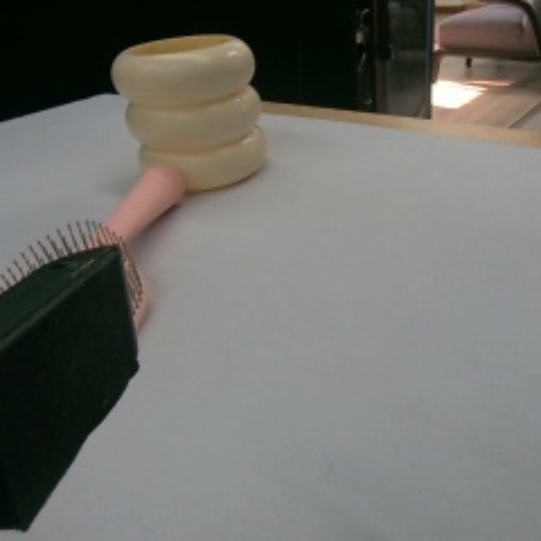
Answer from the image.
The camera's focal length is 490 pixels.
the cream ribbed holder width: 9.9 centimetres.
